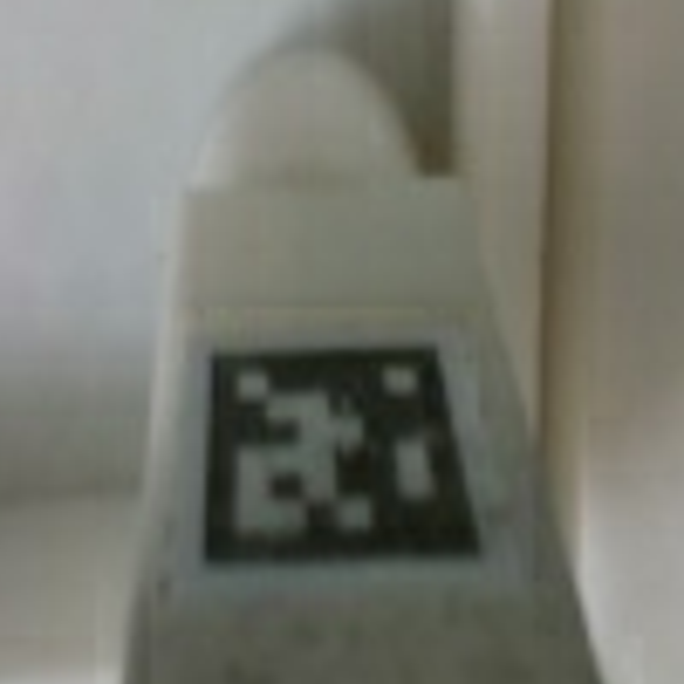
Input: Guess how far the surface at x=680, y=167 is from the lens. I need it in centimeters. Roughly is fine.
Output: 12
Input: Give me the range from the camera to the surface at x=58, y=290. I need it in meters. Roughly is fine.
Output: 0.14
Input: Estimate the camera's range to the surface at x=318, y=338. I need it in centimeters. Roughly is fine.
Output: 9
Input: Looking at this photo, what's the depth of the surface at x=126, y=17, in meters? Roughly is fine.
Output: 0.13
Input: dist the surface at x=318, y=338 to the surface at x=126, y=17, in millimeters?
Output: 54
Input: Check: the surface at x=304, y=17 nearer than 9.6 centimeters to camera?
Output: no
